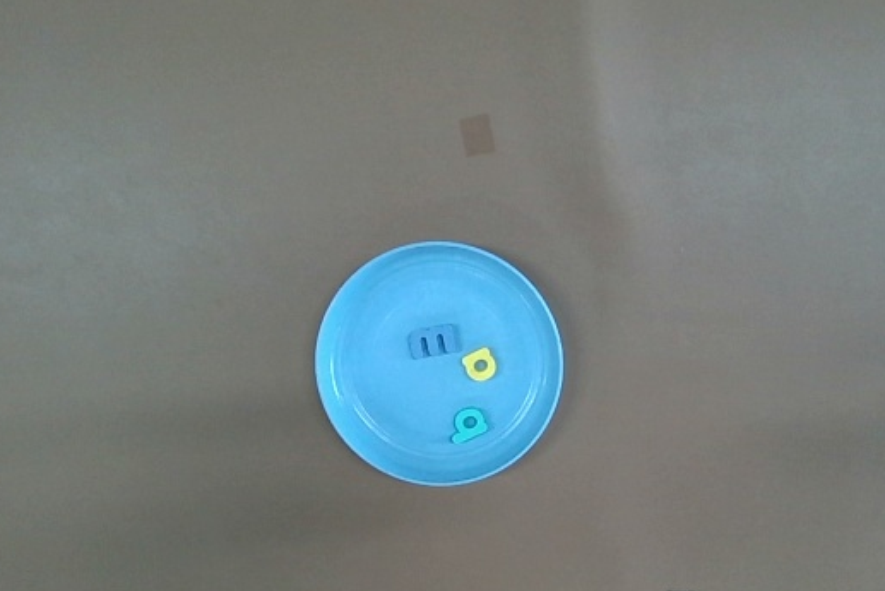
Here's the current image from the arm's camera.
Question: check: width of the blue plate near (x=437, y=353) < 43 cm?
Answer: yes

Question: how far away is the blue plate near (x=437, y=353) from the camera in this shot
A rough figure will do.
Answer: 22 in or so.

